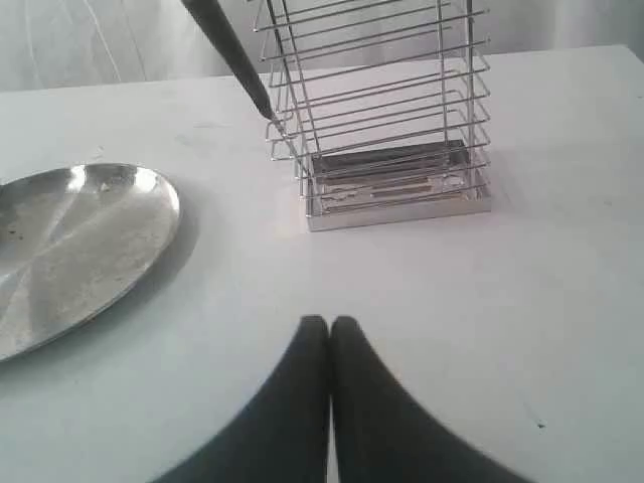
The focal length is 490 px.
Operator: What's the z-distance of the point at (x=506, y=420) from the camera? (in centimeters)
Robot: 27.0 cm
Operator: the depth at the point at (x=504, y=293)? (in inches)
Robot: 13.5 in
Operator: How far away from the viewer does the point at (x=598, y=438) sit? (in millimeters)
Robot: 256 mm
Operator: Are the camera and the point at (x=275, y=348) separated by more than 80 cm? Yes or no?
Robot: no
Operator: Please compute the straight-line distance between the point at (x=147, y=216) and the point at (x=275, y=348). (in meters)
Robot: 0.212 m
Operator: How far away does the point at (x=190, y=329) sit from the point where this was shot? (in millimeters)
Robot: 352 mm
